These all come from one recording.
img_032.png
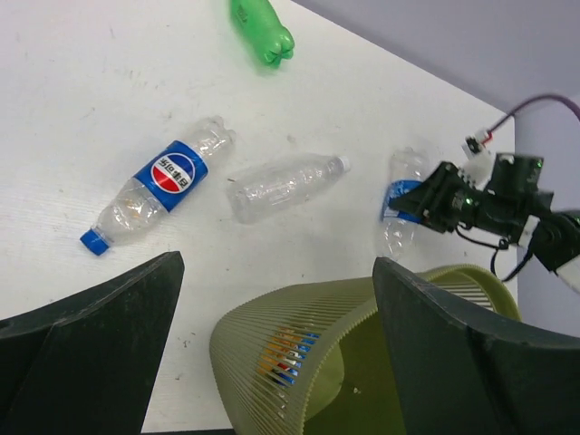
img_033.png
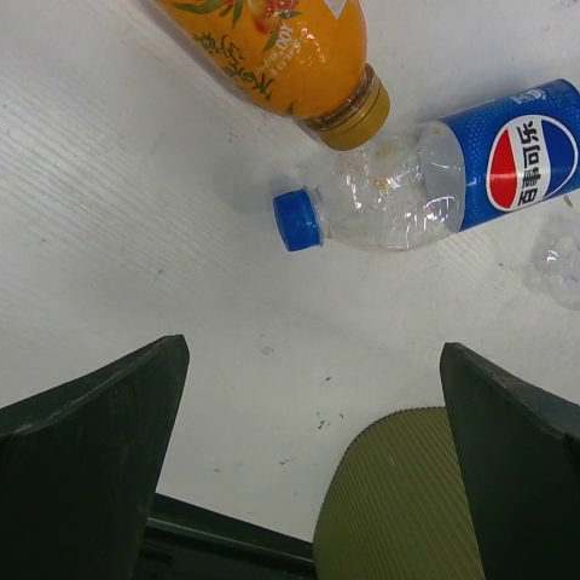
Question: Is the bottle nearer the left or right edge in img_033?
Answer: Right

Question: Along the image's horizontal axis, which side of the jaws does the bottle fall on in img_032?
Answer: Left

